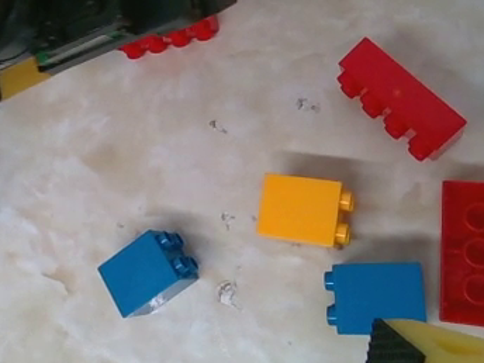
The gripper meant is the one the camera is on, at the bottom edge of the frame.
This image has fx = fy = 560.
Query: whats the distance to the orange-yellow brick located at 306,211 from the gripper fingers
Give it in centimetres.
Result: 18.7 cm
Query: Please report the distance between the lens and the blue brick located at 148,273. Give it in centimetres.
Result: 29.5 cm
Query: My fingers vs the blue brick located at 148,273: how far apart, left to right (centimetres)?
Result: left: 1.1 cm
